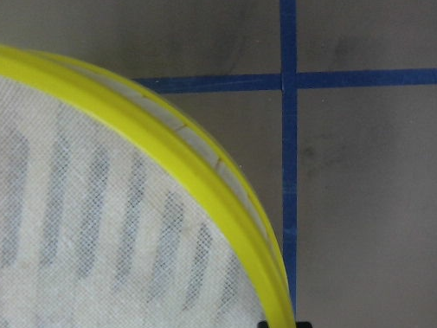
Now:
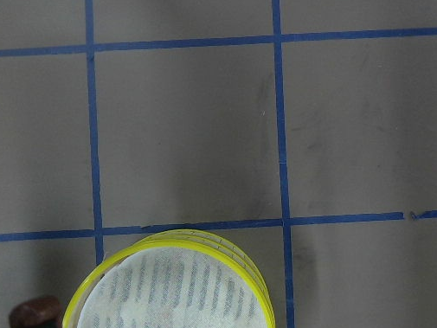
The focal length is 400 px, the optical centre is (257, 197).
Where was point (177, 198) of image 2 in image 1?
[62, 26]
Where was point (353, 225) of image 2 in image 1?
[419, 91]
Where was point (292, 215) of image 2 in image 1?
[300, 68]
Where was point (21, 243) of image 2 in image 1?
out of view
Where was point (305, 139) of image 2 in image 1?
out of view
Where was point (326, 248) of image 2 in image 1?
[363, 136]
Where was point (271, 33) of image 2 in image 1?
out of view
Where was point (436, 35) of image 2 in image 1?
out of view
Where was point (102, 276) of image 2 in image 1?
out of view
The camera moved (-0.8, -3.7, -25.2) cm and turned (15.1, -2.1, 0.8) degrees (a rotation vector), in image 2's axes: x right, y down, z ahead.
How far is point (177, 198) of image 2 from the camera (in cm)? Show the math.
In image 1: (62, 26)
Lens distortion: small
Without the rotation = (62, 26) rotated by (-15.1, 2.1, -0.8) degrees = (91, 145)
Disparity in x = 91 − 177 = -86 px
Pixels from centre = 91 − 257 = -166 px
Depth = (focal length × move right − pixels from centre × move ahead) ÷ disparity = (400 × (-0.8) − (-166) × (-25.2)) ÷ (-86) = (-320 − 4183.2) ÷ (-86) = -4503.2 ÷ (-86) = 52.4 cm
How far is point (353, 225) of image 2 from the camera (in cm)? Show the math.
In image 1: (419, 91)
Lens distortion: small
Without the rotation = (419, 91) rotated by (-15.1, 2.1, -0.8) degrees = (430, 196)
Disparity in x = 430 − 353 = 77 px
Pixels from centre = 430 − 257 = 173 px
Depth = (focal length × move right − pixels from centre × move ahead) ÷ disparity = (400 × (-0.8) − 173 × (-25.2)) ÷ 77 = (-320 − (-4359.6)) ÷ 77 = 4039.6 ÷ 77 = 52.5 cm
